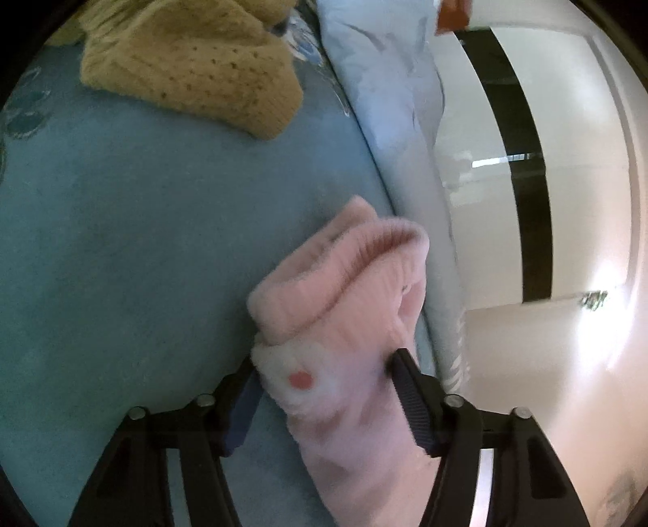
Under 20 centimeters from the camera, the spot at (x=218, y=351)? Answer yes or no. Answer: yes
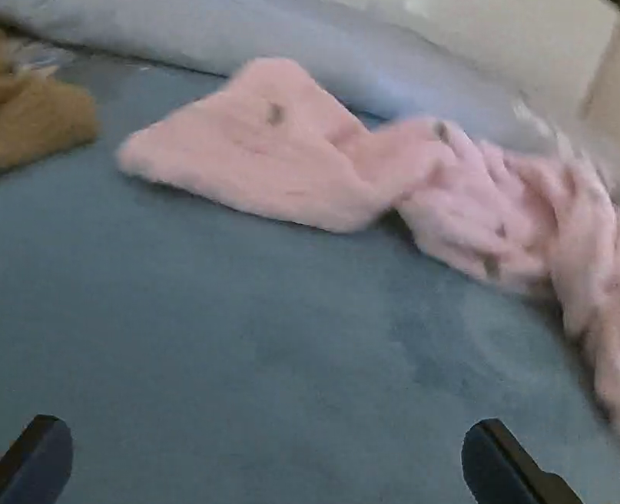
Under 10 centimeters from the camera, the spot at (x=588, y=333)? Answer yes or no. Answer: no
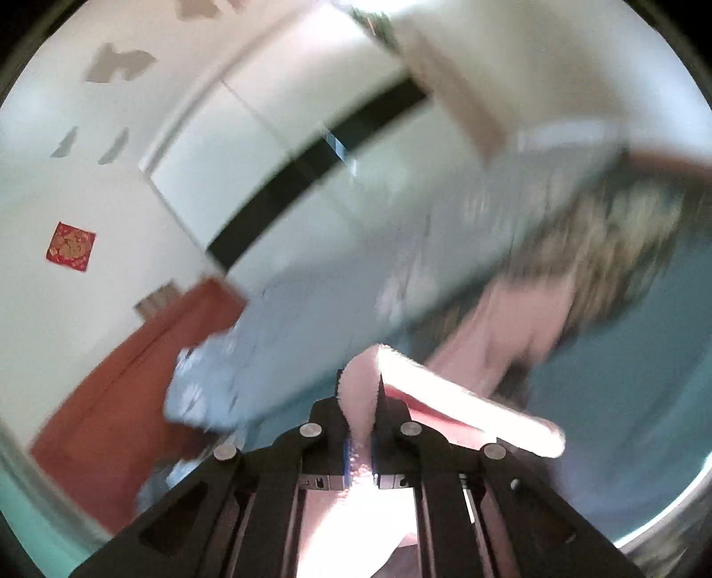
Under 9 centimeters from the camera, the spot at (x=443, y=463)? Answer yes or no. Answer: yes
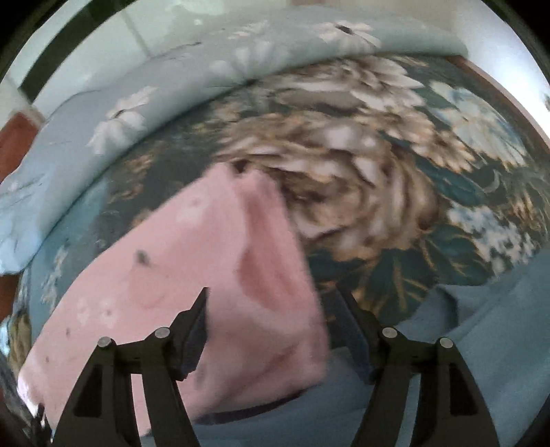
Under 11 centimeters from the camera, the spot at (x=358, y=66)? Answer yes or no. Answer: no
